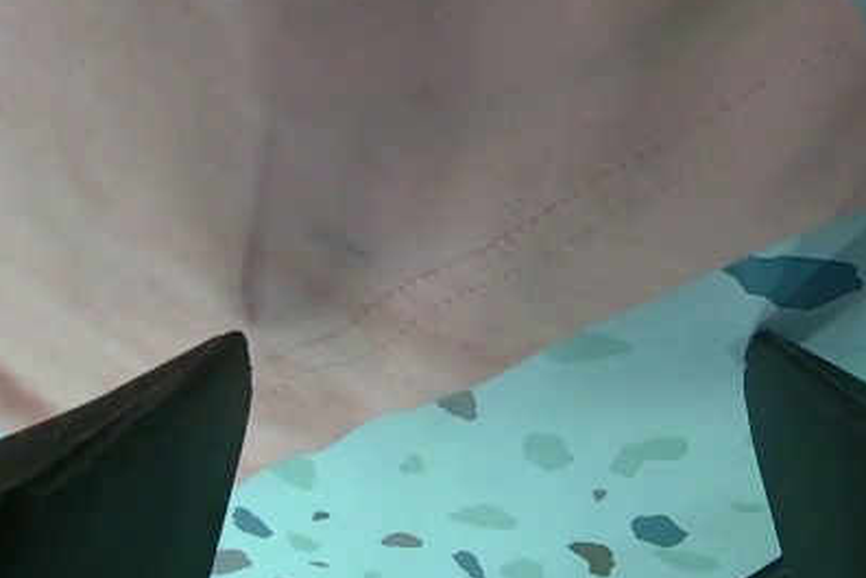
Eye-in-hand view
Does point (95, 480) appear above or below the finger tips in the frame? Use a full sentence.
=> In the frame, point (95, 480) is below the finger tips.
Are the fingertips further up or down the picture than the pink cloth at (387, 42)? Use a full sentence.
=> In the picture, the fingertips appear further down.
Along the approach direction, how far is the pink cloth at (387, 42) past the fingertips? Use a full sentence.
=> The approach depth from the fingertips to the pink cloth at (387, 42) is about 1.1 centimetres.
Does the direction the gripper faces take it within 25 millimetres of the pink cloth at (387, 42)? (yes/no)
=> no
